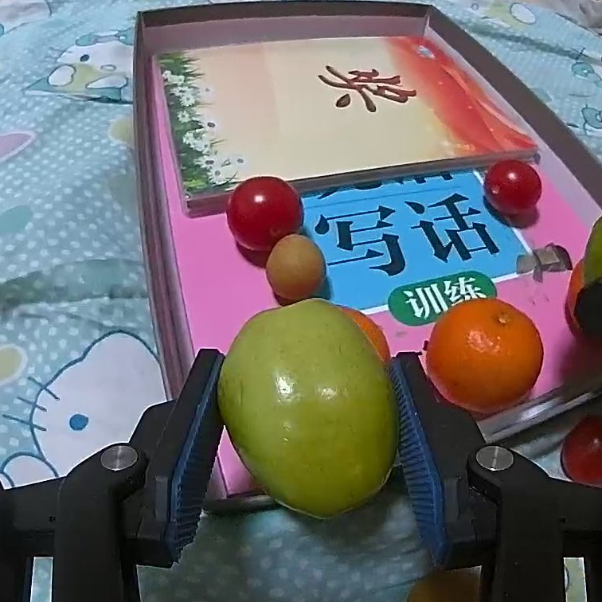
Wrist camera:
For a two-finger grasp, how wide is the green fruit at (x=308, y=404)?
About 0.037m
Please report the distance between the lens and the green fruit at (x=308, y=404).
About 0.092m
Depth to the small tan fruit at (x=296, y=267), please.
About 0.180m
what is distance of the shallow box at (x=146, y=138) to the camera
About 0.220m
